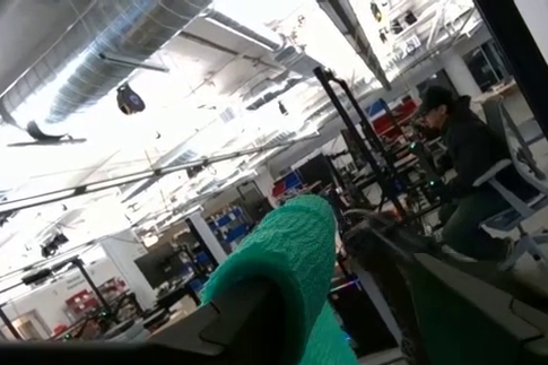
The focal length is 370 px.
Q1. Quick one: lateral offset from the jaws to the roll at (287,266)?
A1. 0.7 inches left

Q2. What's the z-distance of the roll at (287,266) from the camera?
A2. 3.3 inches

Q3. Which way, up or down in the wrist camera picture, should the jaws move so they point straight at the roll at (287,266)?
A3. up

